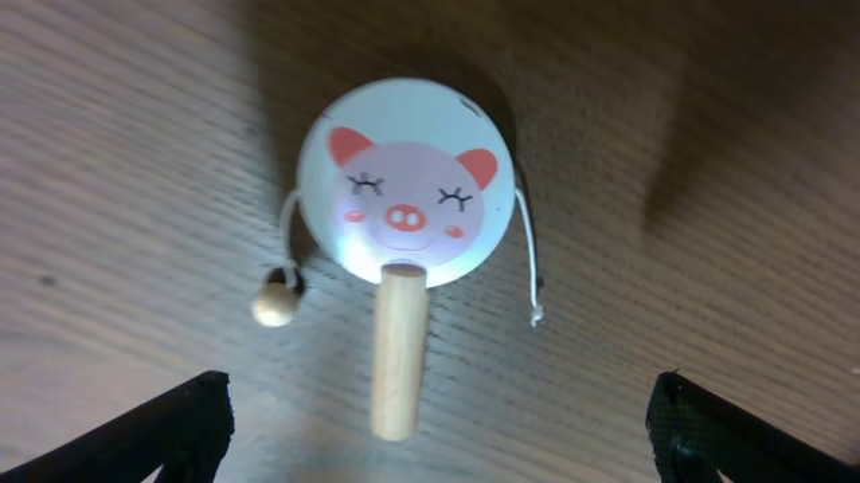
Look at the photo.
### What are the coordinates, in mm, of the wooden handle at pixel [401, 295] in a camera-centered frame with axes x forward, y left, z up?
[109, 8, -13]

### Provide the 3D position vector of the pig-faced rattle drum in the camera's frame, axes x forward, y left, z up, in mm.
[100, 6, 11]

